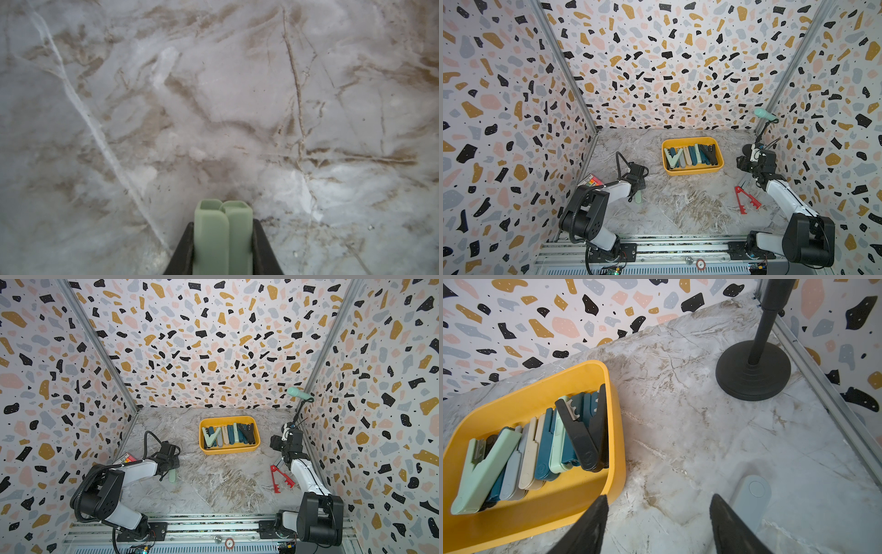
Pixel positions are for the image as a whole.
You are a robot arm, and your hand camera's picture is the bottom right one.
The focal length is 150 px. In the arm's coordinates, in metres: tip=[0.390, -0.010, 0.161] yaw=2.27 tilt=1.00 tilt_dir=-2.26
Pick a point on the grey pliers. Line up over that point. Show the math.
Grey pliers: pixel (752, 498)
Spot straight below the gripper: (687, 506)
Gap right in the image ≈ 0.079 m
Gap up in the image ≈ 0.007 m
Image right, in the arm's axes = (cos(yaw), sin(yaw)) = (cos(2.27), sin(2.27)) = (-0.644, 0.765)
Image up, in the arm's axes = (-sin(yaw), cos(yaw)) = (-0.765, -0.644)
Move = gap right * image right + gap up * image up = 0.079 * (-0.644, 0.765) + 0.007 * (-0.765, -0.644) = (-0.056, 0.056) m
New position = tip + move = (0.390, -0.010) + (-0.056, 0.056) = (0.334, 0.046) m
Distance to move = sqrt((-0.056)^2 + 0.056^2) = 0.079 m
Lined up to begin with (within 0.02 m)? 0.079 >= 0.02, so no
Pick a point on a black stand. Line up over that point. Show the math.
Black stand: pixel (752, 374)
Spot straight below the gripper: (687, 506)
Gap right in the image ≈ 0.123 m
Gap up in the image ≈ 0.176 m
Image right, in the arm's axes = (cos(yaw), sin(yaw)) = (cos(2.27), sin(2.27)) = (-0.644, 0.765)
Image up, in the arm's axes = (-sin(yaw), cos(yaw)) = (-0.765, -0.644)
Move = gap right * image right + gap up * image up = 0.123 * (-0.644, 0.765) + 0.176 * (-0.765, -0.644) = (-0.214, -0.019) m
New position = tip + move = (0.390, -0.010) + (-0.214, -0.019) = (0.176, -0.029) m
Distance to move = sqrt((-0.214)^2 + (-0.019)^2) = 0.215 m
Lined up to begin with (within 0.02 m)? 0.215 >= 0.02, so no
